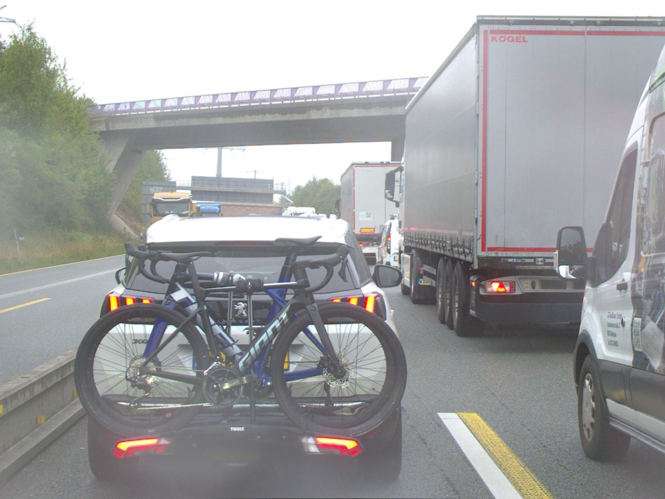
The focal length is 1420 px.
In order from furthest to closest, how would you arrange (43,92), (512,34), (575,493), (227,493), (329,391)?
(43,92)
(512,34)
(575,493)
(329,391)
(227,493)

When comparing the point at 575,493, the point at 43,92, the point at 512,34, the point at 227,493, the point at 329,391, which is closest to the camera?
the point at 227,493

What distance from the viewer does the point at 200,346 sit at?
7.09 metres

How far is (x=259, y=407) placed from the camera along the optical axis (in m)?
6.95

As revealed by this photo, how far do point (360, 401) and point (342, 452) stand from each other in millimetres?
334

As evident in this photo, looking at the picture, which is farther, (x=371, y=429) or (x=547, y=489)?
(x=547, y=489)

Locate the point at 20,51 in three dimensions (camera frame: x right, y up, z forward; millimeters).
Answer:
(-15778, 9921, 71940)

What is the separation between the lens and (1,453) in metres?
8.15

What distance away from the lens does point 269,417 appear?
24.0ft

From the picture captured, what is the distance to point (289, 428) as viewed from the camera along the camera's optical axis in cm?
695

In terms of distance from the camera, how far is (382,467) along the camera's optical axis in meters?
6.95

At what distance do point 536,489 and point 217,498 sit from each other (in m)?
2.29

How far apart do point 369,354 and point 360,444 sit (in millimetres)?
699

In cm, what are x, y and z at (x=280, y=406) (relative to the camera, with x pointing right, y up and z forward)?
(-26, -79, 720)

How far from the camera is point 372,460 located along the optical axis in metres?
6.95

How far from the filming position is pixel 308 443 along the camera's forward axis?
6.92 m

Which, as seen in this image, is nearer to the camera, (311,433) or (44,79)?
(311,433)

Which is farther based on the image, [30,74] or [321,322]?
[30,74]

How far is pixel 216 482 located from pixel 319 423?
1.89 feet

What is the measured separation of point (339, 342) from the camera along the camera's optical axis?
290 inches

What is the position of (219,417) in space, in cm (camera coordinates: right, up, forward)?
(-55, -81, 696)

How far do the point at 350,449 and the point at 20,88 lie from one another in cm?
6678

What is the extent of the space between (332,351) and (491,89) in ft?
32.8
